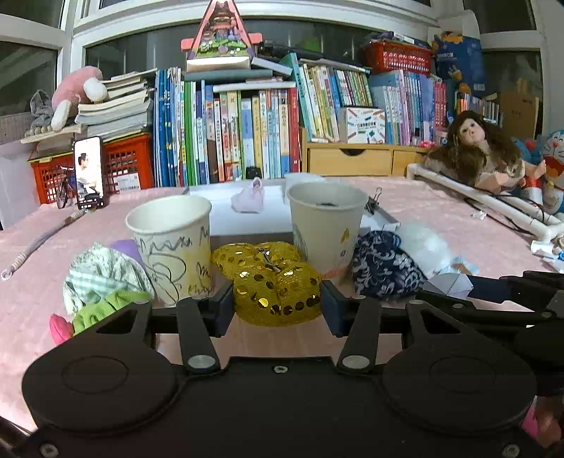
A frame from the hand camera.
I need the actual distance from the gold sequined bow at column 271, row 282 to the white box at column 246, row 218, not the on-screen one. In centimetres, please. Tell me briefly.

About 27.5cm.

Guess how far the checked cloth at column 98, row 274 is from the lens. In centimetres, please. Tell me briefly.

It's roughly 17.2cm from the lens.

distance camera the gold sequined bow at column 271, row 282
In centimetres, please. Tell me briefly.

The camera is 13.8cm from the gold sequined bow at column 271, row 282.

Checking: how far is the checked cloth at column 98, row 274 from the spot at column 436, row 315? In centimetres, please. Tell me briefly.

About 22.4cm apart.

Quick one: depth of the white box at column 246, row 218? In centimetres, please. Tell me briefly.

That's 40.6cm.

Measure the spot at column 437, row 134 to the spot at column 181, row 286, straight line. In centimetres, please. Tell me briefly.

It comes to 81.5cm.

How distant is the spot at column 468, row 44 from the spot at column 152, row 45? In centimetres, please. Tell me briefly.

Estimated: 104.2cm.

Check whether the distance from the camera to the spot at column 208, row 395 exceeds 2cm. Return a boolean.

true

